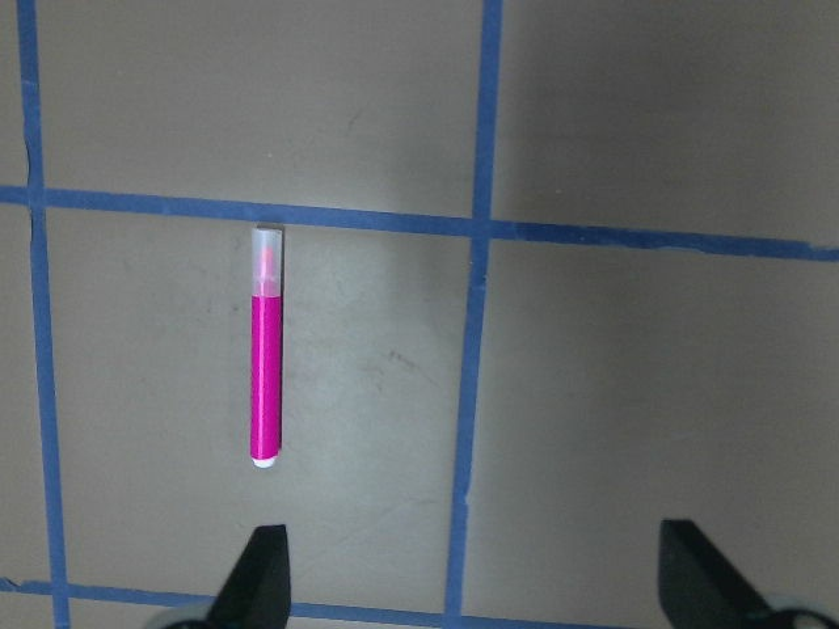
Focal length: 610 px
Is the pen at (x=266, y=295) located at the right of the gripper, in this picture? Answer yes or no.
Answer:
No.
Using the camera on the wrist, should the hand be nudged up or down to point right at the pen?
Answer:
up
